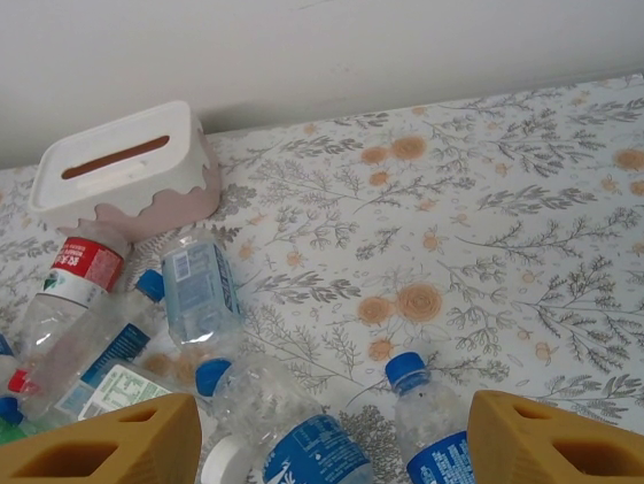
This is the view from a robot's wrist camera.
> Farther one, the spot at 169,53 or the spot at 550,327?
In terms of distance to the camera, between the spot at 169,53 and the spot at 550,327 the larger belongs to the spot at 169,53.
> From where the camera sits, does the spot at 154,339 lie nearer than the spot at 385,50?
Yes
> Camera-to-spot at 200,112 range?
Looking through the camera, the spot at 200,112 is about 0.658 m away.
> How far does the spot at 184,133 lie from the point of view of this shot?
Relative to the camera, the spot at 184,133 sits at a depth of 0.497 m.
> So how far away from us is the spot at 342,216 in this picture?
From where the picture was taken, the spot at 342,216 is about 0.484 m away.
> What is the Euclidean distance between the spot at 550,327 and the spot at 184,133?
Taking depth into account, the spot at 550,327 and the spot at 184,133 are 0.407 m apart.
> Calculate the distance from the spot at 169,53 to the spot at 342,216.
As the crow flies, the spot at 169,53 to the spot at 342,216 is 0.323 m.
